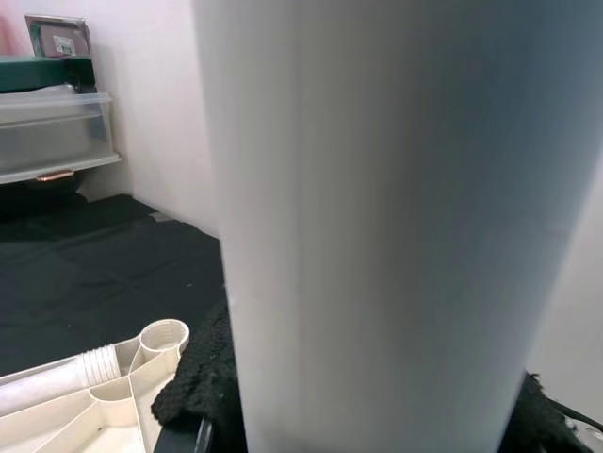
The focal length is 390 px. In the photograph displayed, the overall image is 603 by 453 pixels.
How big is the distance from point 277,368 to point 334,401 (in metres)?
0.010

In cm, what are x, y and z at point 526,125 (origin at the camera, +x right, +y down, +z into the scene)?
(2.5, -1.2, 4.3)

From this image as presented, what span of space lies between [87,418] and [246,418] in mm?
383

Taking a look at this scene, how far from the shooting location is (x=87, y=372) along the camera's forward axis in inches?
15.57

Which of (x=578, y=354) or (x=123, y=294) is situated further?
(x=123, y=294)

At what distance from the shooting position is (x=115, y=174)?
89.9 centimetres

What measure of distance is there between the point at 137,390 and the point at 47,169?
0.585 meters

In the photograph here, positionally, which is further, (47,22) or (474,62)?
(47,22)

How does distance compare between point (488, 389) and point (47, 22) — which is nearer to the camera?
point (488, 389)

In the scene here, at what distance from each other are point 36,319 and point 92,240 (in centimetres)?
22.7

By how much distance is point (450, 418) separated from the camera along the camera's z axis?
2.38 inches

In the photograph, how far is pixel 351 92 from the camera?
43 mm

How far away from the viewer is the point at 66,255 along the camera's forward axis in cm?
71.5

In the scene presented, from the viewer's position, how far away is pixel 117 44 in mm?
750

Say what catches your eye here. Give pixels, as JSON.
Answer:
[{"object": "clear storage box", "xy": [52, 131]}]

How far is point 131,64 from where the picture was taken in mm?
747

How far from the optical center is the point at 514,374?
6.2cm

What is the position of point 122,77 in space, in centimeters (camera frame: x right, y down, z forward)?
(-37.0, -30.5, 77.7)
